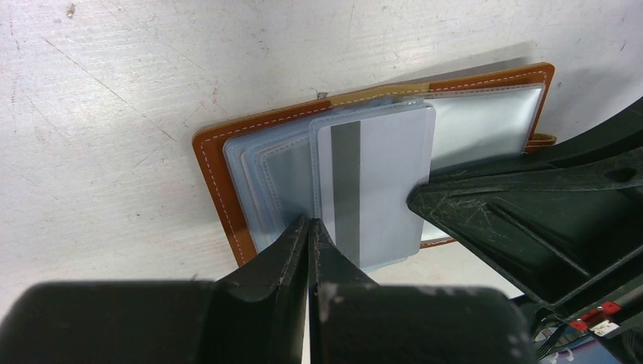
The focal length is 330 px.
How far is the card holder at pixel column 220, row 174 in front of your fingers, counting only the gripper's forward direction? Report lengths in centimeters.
0.9 centimeters
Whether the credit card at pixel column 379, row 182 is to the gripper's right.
Yes
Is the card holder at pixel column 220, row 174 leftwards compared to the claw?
Yes
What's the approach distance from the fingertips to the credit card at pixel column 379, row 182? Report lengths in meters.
0.016 meters
